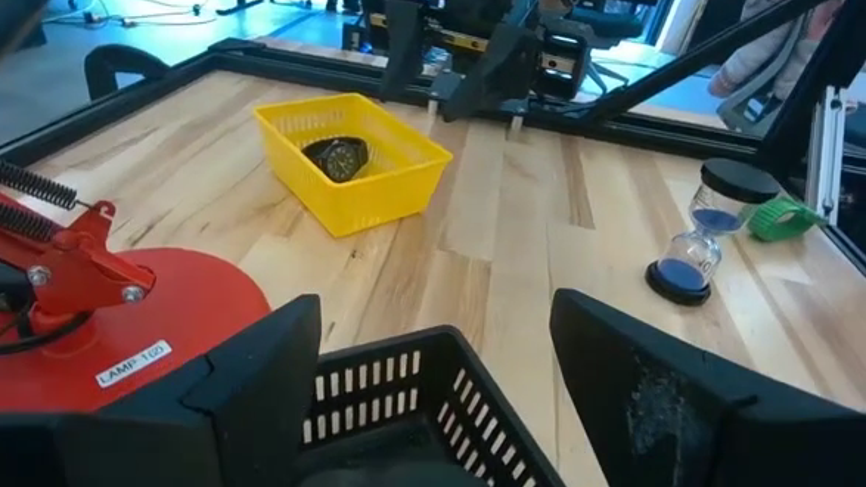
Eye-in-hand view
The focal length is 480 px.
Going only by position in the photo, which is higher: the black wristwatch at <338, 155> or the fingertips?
The black wristwatch at <338, 155>
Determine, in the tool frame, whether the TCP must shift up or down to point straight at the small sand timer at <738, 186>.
Down
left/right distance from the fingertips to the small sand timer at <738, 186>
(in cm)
Right by 20.6 centimetres
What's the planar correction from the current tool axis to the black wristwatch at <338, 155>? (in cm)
Left by 6.5 centimetres and down by 3.0 centimetres
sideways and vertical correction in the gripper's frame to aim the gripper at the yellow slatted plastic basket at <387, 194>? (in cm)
Left by 2.0 centimetres and down by 4.6 centimetres
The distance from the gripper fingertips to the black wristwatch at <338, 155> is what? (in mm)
335 millimetres
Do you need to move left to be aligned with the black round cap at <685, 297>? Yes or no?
No
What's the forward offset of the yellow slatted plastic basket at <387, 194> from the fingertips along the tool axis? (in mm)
256 millimetres
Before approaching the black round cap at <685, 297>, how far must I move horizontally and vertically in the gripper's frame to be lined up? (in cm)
Right by 20.1 centimetres and down by 11.3 centimetres
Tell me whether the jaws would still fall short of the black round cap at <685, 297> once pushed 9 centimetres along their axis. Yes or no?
Yes
